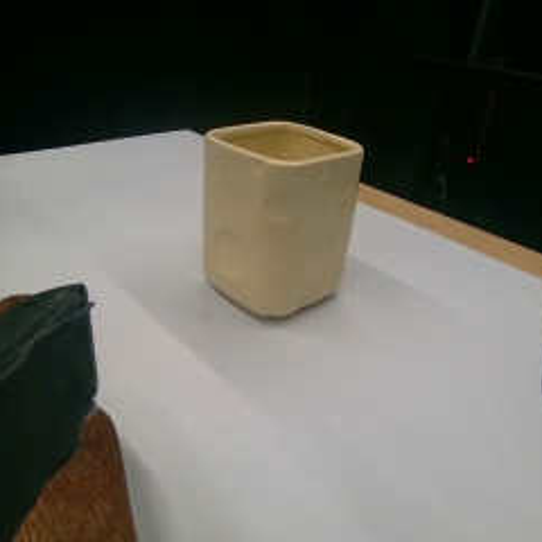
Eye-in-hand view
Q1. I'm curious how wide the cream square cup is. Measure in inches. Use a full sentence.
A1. Width-wise, the cream square cup comes in at 3.8 inches.

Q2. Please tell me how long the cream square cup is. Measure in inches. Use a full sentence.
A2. In the real world, the longest dimension of the cream square cup is about 5.3 inches.

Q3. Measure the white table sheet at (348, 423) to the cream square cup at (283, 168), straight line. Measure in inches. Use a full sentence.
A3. In the real scene, the white table sheet at (348, 423) and the cream square cup at (283, 168) are separated by 5.5 inches, point to point.

